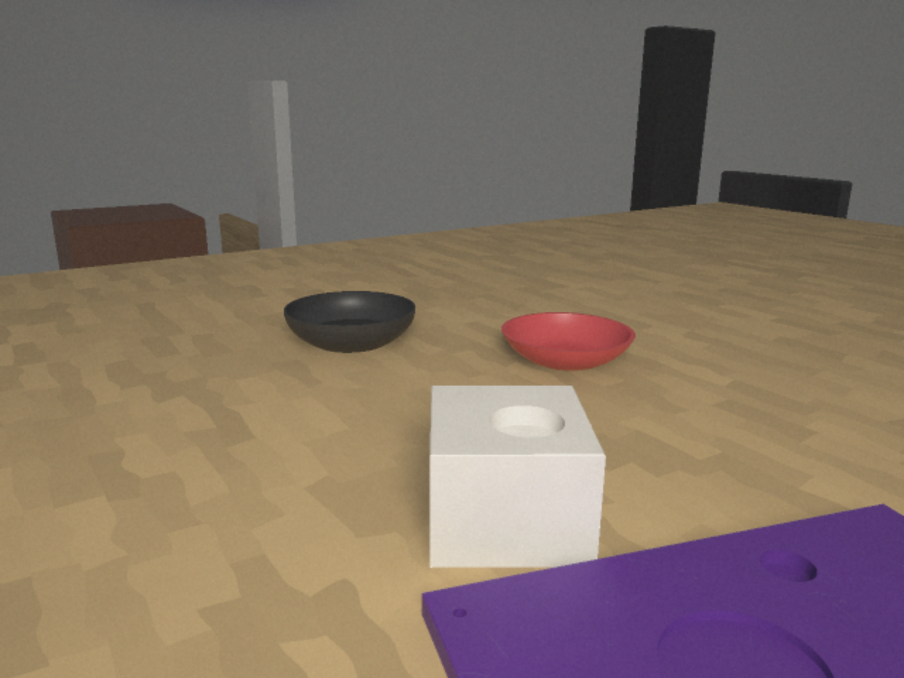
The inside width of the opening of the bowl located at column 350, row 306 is 0.087 m.
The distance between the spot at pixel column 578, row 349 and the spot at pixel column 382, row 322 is 0.131 m.
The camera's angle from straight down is 72°.
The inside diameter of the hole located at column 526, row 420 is 0.029 m.
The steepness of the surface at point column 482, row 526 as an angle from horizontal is 90°.
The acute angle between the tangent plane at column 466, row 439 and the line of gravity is 90°.
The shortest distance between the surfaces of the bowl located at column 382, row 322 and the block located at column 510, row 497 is 0.161 m.
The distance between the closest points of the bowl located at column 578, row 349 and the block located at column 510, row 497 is 0.117 m.
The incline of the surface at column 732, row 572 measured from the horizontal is 0°.
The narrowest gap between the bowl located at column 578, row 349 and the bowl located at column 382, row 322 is 0.062 m.
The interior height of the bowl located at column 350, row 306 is 0.019 m.
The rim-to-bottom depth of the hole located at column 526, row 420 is 0.008 m.
